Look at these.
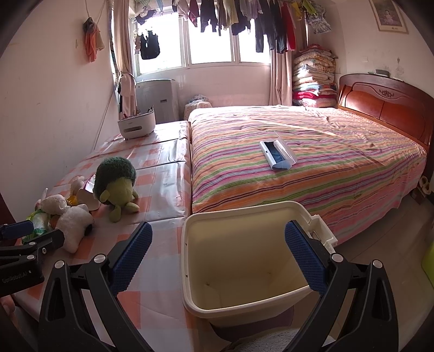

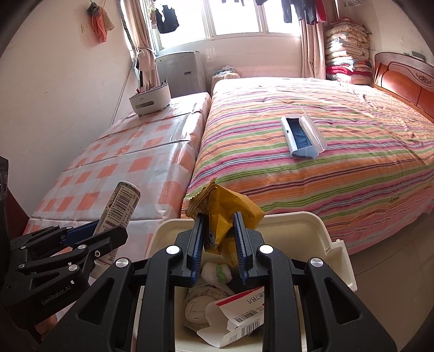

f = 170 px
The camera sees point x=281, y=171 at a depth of 0.26 m.
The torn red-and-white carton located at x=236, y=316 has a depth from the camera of 0.15 m.
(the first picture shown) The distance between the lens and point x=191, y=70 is 2.26 m.
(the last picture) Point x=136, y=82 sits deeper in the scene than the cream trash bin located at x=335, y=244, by 1.19 m.
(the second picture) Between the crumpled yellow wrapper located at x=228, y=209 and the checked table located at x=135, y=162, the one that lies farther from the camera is the checked table.
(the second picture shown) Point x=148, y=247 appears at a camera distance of 0.18 m.
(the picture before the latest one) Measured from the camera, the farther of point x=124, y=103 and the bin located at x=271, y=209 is point x=124, y=103.
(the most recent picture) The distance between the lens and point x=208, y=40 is 1.88 m.
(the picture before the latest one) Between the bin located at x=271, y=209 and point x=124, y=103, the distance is 1.83 m.
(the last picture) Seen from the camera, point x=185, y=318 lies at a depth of 0.20 m.
